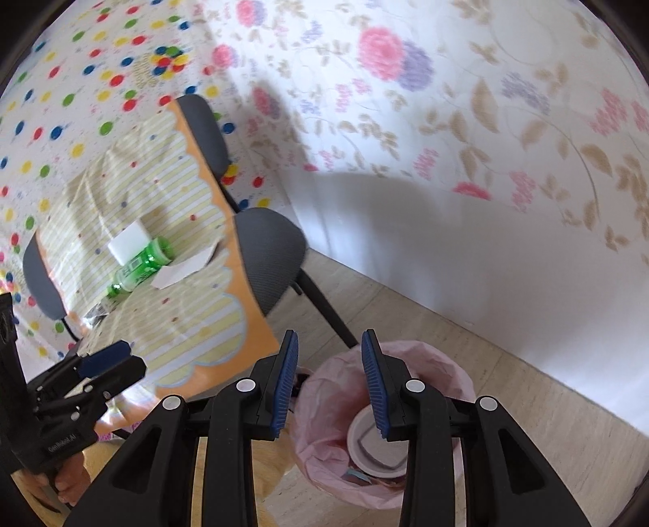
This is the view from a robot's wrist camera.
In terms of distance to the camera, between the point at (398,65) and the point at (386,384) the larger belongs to the point at (398,65).
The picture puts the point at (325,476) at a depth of 25.4cm.
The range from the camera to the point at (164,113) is 39.5cm.
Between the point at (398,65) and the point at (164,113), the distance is 49.9cm.
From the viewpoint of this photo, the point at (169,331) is 27.9cm away.
